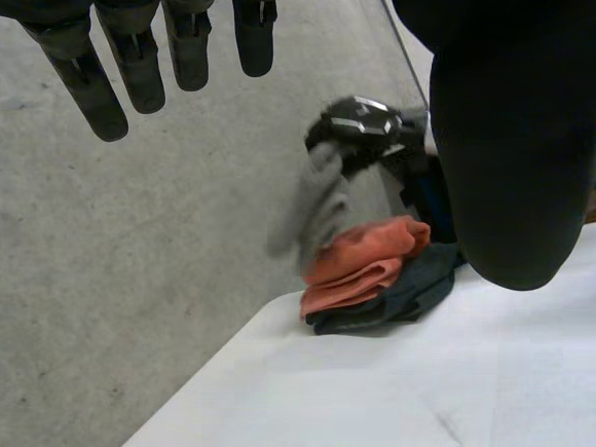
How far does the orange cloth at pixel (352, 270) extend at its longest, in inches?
I'd say 8.1 in.
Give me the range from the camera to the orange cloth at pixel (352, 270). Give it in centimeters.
It's about 60.9 cm away.
